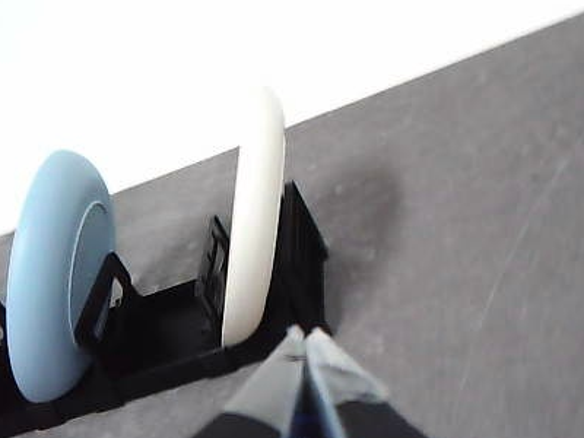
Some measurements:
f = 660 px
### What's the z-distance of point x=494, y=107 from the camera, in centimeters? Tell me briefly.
Roughly 65.3cm from the viewpoint.

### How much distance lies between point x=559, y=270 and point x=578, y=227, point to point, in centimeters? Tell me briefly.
It comes to 4.6cm.

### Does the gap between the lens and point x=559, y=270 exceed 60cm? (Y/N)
N

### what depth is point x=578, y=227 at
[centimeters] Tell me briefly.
About 47.4cm.

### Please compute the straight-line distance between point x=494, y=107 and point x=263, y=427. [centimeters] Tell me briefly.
Around 61.5cm, point to point.

